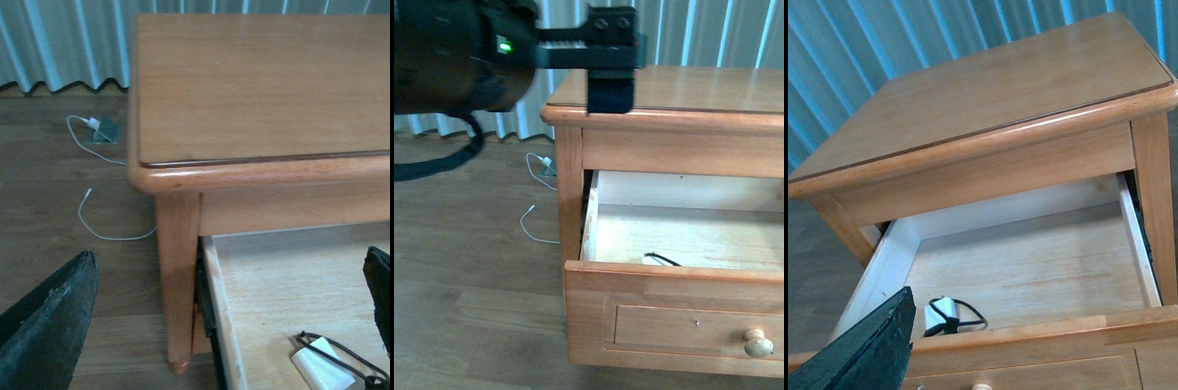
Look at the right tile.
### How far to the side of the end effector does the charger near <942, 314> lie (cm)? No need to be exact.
Left by 11 cm.

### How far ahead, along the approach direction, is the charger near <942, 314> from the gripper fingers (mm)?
228 mm.

